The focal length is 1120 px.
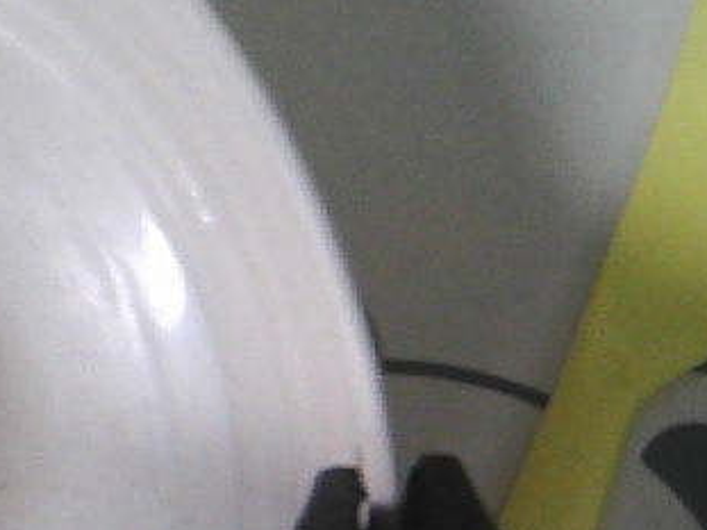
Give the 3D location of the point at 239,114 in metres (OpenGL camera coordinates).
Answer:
(-0.014, 0.019, -0.139)

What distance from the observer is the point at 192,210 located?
149 millimetres

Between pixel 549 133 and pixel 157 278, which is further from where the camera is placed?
pixel 549 133

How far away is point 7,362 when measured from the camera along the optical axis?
6.47 inches

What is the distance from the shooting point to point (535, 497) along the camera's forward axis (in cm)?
16.8

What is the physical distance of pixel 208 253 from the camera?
149 mm

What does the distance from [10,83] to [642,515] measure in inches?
4.30

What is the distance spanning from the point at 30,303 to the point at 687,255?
9.5 cm

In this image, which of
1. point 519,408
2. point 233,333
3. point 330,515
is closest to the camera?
point 330,515

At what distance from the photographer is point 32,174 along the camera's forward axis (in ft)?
0.518

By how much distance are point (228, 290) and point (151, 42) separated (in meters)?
0.034

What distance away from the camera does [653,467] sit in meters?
0.165

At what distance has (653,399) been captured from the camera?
16.5cm

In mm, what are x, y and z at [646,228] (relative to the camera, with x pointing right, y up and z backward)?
(44, 5, -166)

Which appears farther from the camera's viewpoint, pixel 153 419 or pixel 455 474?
pixel 153 419

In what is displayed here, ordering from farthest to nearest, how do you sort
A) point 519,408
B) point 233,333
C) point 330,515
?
point 519,408
point 233,333
point 330,515

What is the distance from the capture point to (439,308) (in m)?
0.179

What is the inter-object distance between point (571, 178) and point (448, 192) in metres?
0.020

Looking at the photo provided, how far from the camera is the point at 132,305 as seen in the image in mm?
156

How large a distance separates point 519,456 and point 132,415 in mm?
58

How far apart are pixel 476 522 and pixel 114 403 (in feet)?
0.249

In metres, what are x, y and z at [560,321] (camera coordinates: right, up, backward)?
(0.032, -0.009, -0.172)

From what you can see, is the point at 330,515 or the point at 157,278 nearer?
the point at 330,515
